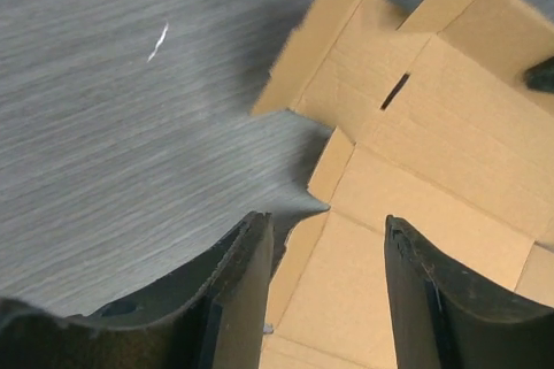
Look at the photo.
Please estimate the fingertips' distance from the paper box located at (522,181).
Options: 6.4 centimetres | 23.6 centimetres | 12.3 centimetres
23.6 centimetres
